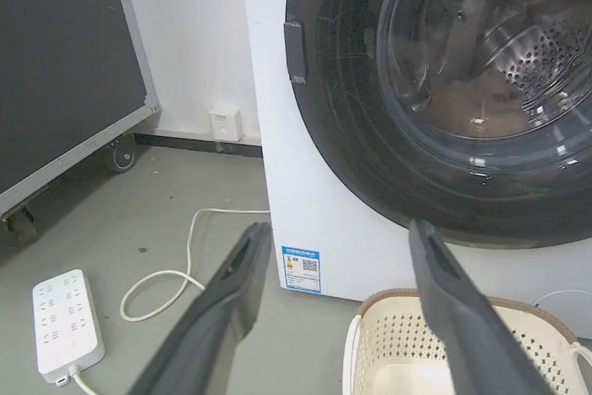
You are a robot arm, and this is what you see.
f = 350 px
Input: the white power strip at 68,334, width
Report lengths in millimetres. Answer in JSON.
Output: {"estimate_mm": 109}
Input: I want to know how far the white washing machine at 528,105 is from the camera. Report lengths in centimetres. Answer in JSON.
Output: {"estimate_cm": 44}
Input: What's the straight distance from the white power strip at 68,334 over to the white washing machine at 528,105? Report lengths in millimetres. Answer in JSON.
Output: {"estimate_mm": 833}
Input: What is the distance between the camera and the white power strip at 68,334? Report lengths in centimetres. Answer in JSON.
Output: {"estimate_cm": 61}
